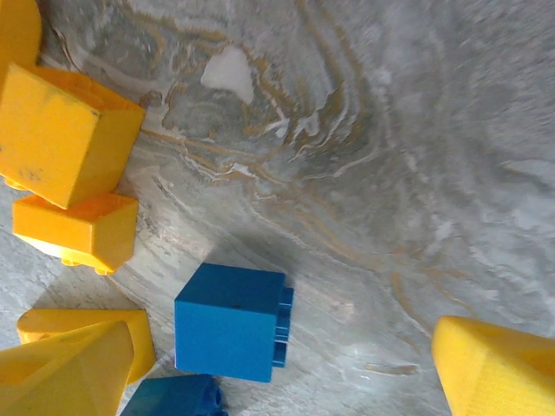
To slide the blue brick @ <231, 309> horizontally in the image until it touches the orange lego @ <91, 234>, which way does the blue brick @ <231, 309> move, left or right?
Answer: Left.
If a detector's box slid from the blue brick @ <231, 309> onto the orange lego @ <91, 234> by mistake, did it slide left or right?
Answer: Left.
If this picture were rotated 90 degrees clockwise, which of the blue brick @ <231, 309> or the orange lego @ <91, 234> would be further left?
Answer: The blue brick.
